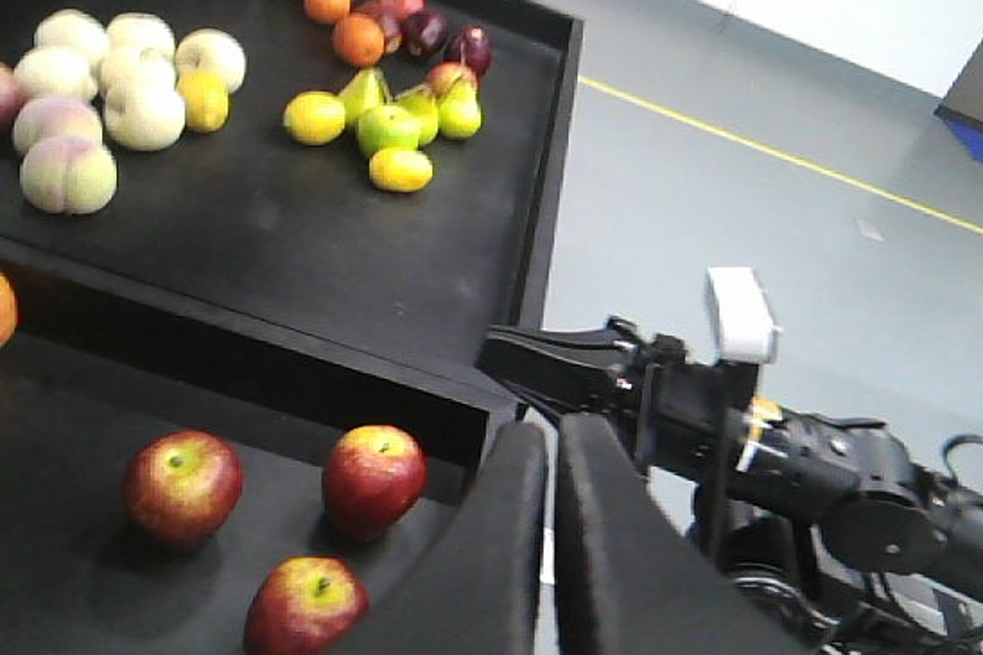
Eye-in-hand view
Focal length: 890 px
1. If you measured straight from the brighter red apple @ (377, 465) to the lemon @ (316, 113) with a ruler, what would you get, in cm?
About 56.2 cm.
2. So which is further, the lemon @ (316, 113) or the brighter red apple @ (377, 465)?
The lemon.
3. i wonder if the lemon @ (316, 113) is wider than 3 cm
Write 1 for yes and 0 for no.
1
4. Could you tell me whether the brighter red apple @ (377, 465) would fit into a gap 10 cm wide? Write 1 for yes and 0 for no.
1
